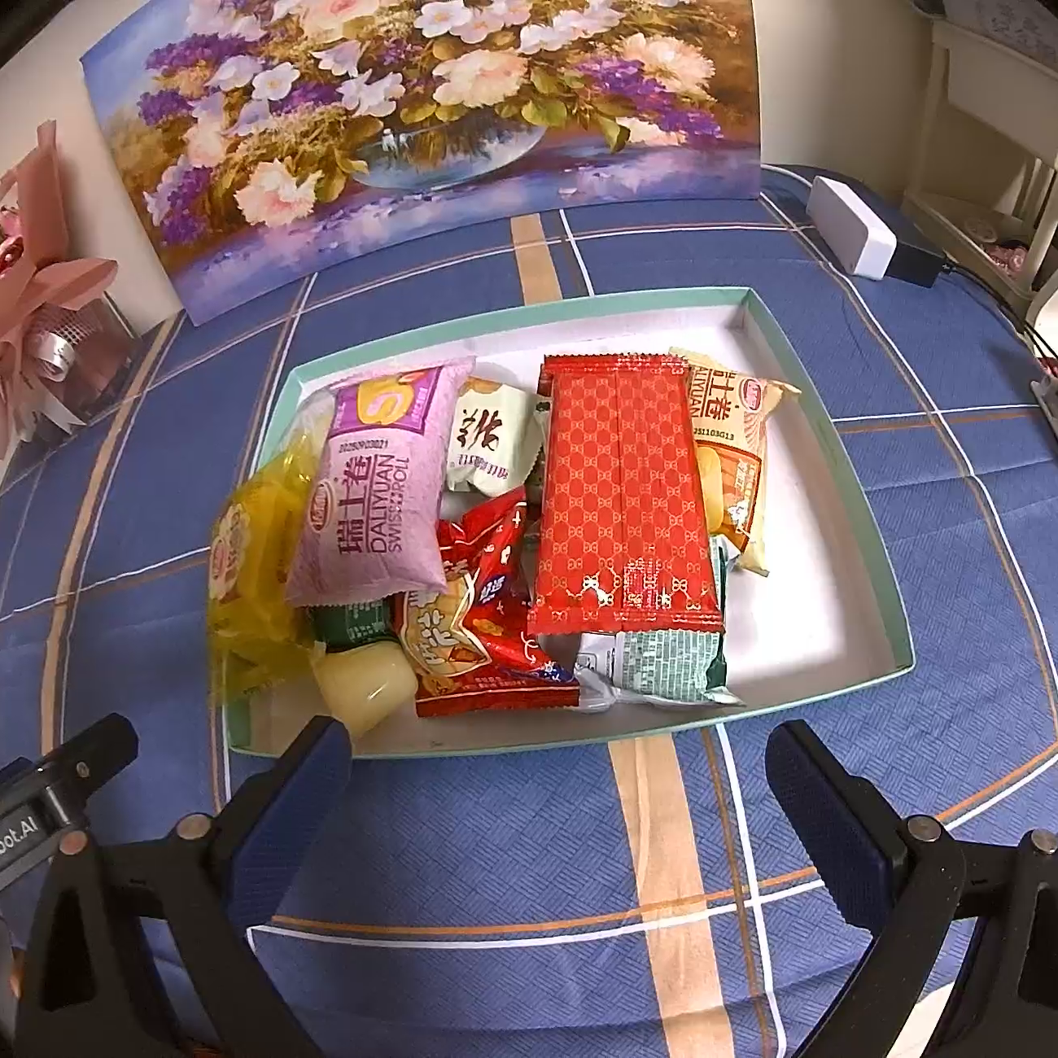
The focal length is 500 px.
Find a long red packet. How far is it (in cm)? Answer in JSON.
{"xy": [624, 531], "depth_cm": 15.9}
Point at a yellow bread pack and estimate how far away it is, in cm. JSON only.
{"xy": [732, 405], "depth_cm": 19.3}
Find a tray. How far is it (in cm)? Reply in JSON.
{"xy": [814, 630], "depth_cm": 19.5}
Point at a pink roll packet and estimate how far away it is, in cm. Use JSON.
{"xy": [366, 545], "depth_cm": 15.3}
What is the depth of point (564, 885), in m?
0.17
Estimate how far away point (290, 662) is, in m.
0.17
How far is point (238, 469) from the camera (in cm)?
28.0
